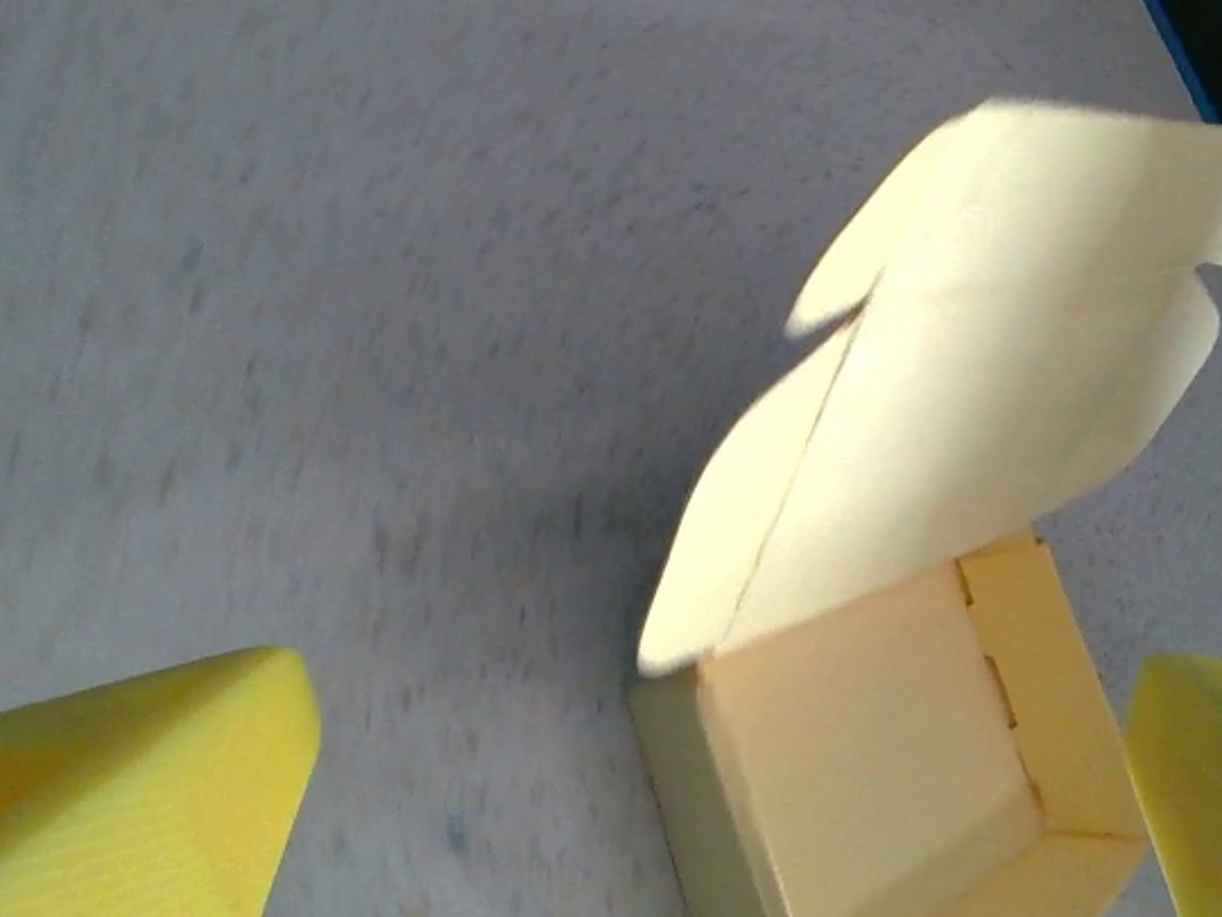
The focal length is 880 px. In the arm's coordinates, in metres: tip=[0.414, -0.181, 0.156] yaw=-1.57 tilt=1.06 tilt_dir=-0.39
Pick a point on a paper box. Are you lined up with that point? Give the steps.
Paper box: at (874, 721)
Where the gripper would land if lowered vertically: (362, 757)
Error right in the image ≈ 0.159 m
Error up in the image ≈ 0.018 m
Image right, in the arm's axes = (cos(yaw), sin(yaw)) = (cos(-1.57), sin(-1.57)) = (0.001, -1.000)
Image up, in the arm's axes = (-sin(yaw), cos(yaw)) = (1.000, 0.001)
Move = error right × image right + error up × image up = 0.159 × (0.001, -1.000) + 0.018 × (1.000, 0.001) = (0.018, -0.159) m
New position = tip + move = (0.414, -0.181) + (0.018, -0.159) = (0.432, -0.340) m
Length of the move = √(0.018² + (-0.159)²) = 0.160 m
Lined up (within 0.02 m)? 0.160 ≥ 0.02, so no
